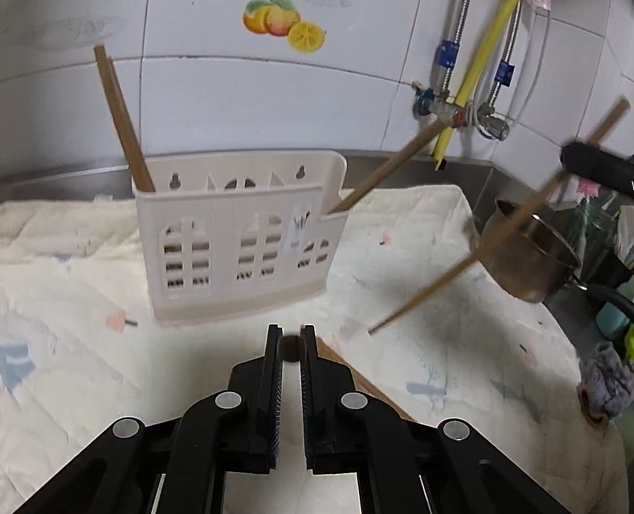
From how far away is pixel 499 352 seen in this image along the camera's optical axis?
1.138 ft

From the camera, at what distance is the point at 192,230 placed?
232 mm

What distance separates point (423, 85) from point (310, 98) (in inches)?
7.32

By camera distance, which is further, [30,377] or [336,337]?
[336,337]

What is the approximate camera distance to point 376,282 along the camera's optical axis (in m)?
0.403

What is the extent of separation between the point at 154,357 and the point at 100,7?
1.081ft

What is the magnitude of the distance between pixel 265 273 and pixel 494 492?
26.6cm

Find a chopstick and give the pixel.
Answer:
[466, 264]

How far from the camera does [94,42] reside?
8.10 inches

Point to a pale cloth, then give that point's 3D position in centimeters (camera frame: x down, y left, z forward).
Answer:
(423,238), at (-2.9, -17.1, 51.1)

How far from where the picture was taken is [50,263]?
0.264 meters

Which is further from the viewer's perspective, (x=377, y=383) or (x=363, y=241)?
(x=363, y=241)

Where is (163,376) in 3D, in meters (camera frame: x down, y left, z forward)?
(0.101, 0.127, 0.243)

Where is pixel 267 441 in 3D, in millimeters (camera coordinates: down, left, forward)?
(43, 11, 67)

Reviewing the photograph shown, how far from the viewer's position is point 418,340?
34.2 centimetres

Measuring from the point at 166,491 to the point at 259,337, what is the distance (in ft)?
0.853

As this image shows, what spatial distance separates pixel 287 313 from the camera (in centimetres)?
33.5

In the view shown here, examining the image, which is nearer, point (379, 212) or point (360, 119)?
point (360, 119)

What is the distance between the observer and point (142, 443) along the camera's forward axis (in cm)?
5.9

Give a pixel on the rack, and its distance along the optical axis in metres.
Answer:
(234,248), 0.261 metres
